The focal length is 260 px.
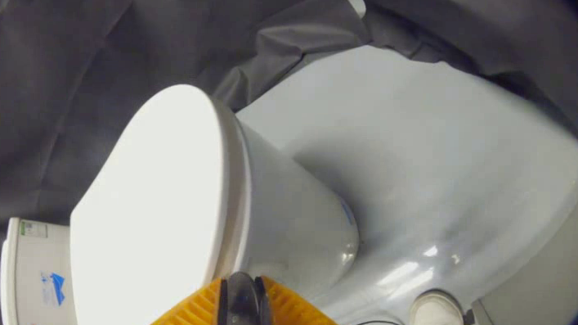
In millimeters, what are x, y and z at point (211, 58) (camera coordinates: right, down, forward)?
(-261, -431, 845)

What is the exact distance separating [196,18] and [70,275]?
2.925 feet

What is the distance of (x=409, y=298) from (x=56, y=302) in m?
0.68

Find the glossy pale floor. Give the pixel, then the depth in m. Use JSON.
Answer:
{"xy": [448, 164], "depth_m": 0.462}

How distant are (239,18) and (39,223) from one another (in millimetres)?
873

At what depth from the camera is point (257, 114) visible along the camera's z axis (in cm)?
88.0

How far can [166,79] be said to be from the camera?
82.1cm

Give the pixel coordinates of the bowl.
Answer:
(293, 221)

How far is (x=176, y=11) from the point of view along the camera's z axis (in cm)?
64.4

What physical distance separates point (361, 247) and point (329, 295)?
13.8 centimetres

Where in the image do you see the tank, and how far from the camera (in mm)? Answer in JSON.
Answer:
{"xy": [35, 286], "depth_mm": 256}

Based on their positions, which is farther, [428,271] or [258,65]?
[258,65]

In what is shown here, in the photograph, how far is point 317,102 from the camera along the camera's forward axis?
2.412ft

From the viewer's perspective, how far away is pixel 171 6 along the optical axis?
0.62 m

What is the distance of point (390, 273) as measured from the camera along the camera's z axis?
44.5 cm

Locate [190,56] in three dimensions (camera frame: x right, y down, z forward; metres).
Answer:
(-0.325, -0.432, 0.800)

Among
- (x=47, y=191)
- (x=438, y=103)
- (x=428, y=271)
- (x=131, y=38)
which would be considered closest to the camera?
(x=428, y=271)

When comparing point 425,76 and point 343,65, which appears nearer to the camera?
point 425,76

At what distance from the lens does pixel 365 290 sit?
0.46 metres

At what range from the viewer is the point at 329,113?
2.282 feet
